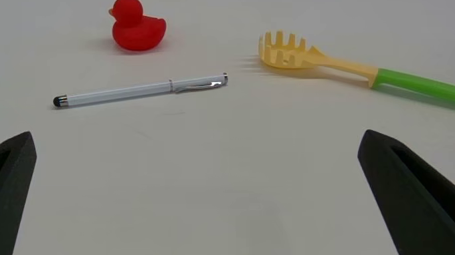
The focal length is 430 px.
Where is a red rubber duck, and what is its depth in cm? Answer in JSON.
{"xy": [136, 27], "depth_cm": 39.1}
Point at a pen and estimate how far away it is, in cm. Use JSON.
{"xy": [141, 91], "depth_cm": 34.3}
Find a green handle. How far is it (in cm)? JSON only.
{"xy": [423, 87], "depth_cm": 32.6}
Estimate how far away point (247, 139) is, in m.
0.302
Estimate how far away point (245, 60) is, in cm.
38.5
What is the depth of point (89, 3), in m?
0.492
